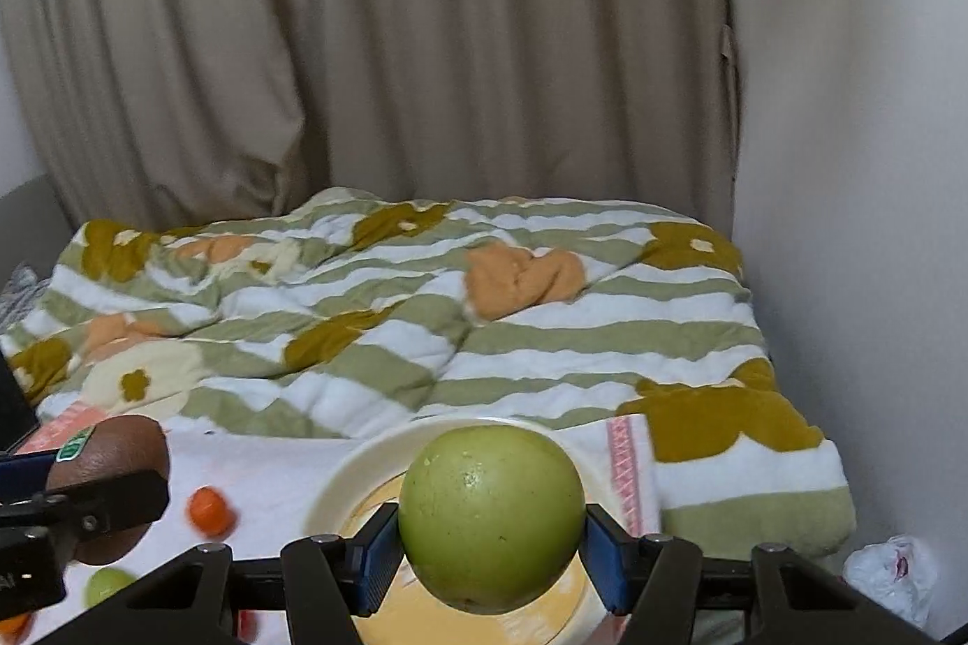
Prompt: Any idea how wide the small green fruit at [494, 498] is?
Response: 4.6cm

